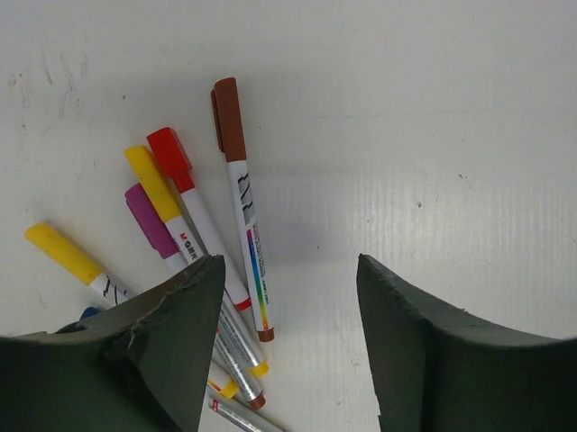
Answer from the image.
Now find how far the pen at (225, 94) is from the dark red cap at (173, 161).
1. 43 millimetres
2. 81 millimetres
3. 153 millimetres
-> 1.
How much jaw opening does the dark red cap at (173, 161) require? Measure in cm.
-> 1.4 centimetres
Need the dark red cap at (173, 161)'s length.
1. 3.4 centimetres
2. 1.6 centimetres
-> 1.
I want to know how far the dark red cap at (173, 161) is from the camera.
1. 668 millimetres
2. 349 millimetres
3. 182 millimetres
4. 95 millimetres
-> 3.
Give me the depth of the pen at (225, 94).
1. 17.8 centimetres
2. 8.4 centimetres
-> 1.
